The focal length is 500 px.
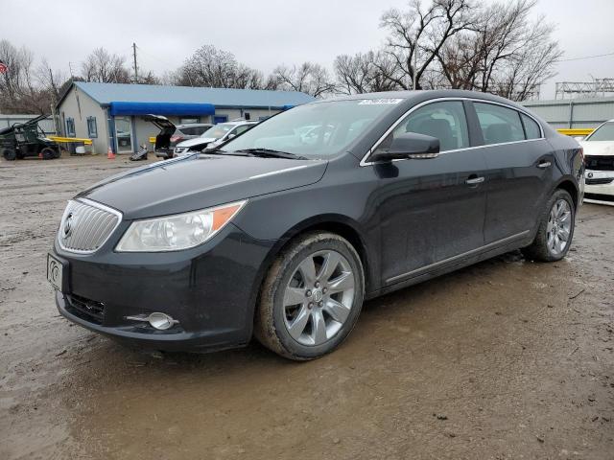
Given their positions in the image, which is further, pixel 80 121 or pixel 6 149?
pixel 80 121

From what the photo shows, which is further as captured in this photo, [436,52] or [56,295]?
[436,52]

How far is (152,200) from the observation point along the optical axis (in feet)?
8.48

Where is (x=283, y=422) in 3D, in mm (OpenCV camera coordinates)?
(-112, 921, 2371)

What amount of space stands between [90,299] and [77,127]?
3664cm

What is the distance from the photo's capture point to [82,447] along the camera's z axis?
87.2 inches

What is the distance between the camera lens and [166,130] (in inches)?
714

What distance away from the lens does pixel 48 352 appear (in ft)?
10.3

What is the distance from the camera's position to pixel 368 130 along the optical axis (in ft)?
10.7

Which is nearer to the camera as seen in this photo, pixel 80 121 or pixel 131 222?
pixel 131 222

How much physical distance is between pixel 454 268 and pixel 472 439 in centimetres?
173

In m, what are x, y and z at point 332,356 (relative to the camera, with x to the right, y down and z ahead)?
(0.15, 0.76, 3.00)

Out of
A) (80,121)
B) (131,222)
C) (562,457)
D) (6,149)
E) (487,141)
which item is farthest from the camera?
(80,121)

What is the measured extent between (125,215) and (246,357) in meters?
1.13

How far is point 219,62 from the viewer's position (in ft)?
211

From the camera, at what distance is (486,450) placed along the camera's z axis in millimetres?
2133

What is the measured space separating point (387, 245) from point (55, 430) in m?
2.09

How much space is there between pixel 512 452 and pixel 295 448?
3.05ft

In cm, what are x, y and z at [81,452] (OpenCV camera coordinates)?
(-99, 98, 218)

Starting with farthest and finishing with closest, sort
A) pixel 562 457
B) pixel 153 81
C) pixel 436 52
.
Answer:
pixel 153 81 → pixel 436 52 → pixel 562 457

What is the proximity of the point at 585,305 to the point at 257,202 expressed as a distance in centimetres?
274

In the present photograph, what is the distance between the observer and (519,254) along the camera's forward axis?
17.0 ft

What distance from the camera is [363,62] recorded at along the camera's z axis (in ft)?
220
